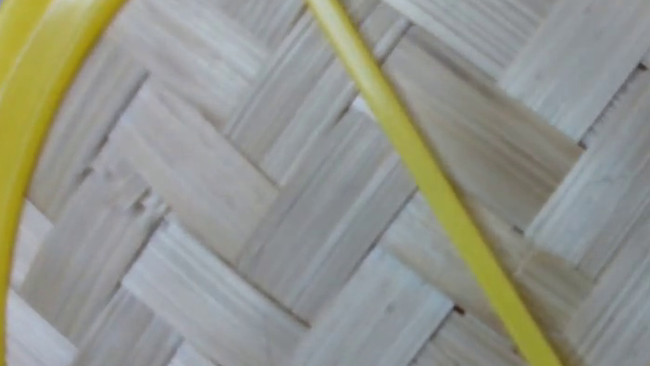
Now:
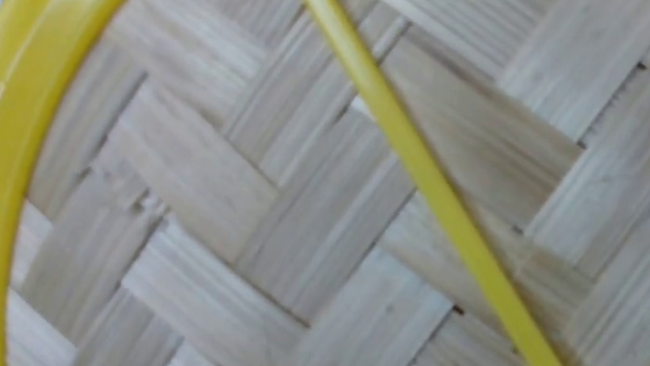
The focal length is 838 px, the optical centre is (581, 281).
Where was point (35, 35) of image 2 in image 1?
moved
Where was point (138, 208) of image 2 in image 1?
moved
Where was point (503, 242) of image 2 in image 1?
moved
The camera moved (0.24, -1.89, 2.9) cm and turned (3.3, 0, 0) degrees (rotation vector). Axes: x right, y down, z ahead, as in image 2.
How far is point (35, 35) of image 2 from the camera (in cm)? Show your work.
Same point in image 1: it moved, so can't triangulate
Depth by eye ≈ 11.2 cm
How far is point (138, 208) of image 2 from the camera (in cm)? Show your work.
Same point in image 1: it moved, so can't triangulate
Depth by eye ≈ 11.7 cm
